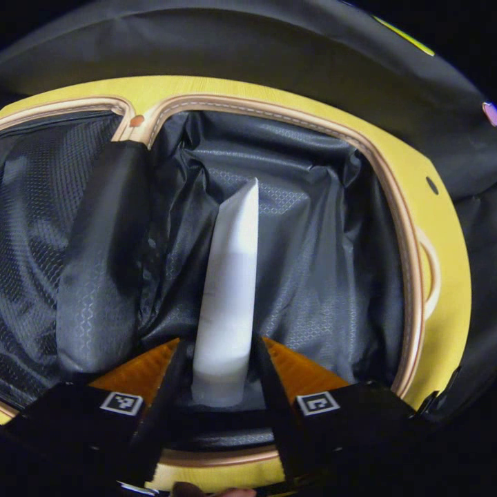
7 cm of clearance, enough for the white tube? True or false?
true

Not the pixel distance, the real one: how far is the white tube located at (230, 296) from the open suitcase located at (268, 228), in cm? No need to be exact. Reply in plain English.
About 8 cm apart.

